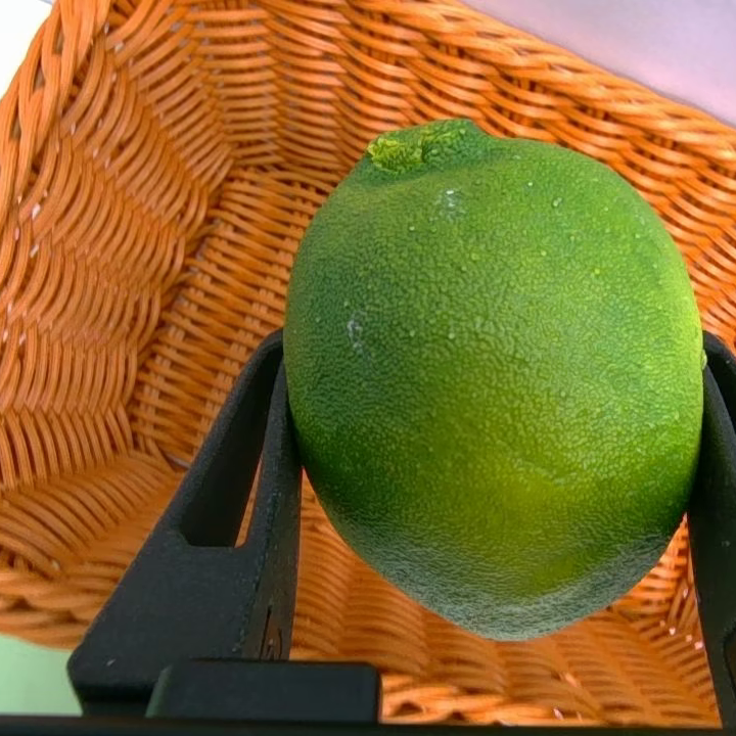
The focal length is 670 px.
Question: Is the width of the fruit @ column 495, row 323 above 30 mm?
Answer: yes

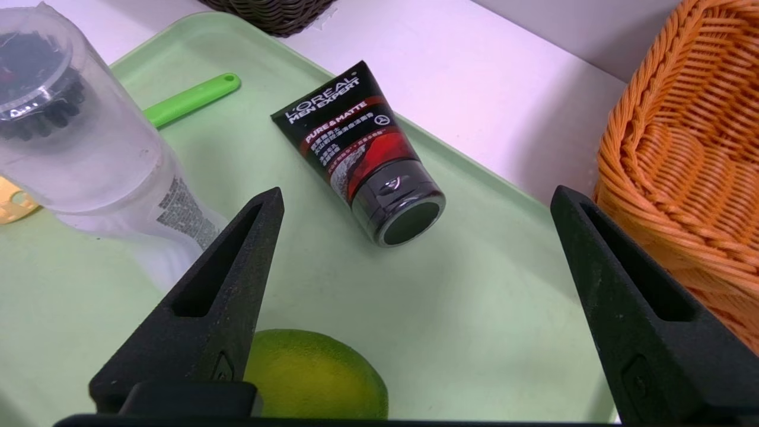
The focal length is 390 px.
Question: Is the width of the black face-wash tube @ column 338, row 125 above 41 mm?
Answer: yes

